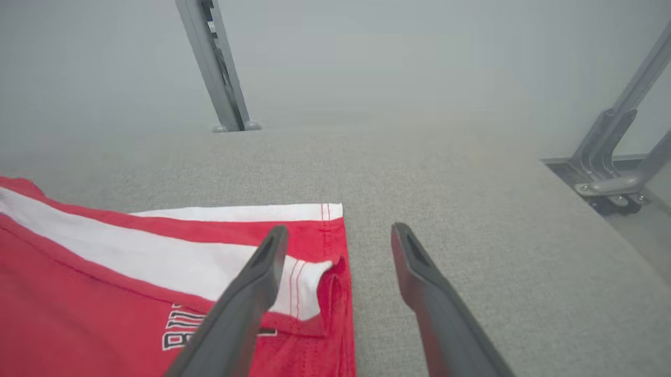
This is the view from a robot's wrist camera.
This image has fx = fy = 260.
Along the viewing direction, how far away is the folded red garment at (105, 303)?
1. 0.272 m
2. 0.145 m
2. 0.145 m

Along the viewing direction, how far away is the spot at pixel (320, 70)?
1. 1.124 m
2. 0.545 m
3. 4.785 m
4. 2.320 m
2. 0.545 m

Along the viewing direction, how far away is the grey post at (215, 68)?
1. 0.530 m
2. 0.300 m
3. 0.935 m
1. 0.530 m

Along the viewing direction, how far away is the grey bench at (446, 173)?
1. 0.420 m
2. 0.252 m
2. 0.252 m

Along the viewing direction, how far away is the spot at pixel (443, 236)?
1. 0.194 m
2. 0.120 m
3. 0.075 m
1. 0.194 m

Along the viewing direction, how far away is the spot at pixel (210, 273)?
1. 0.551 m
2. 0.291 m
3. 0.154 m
3. 0.154 m

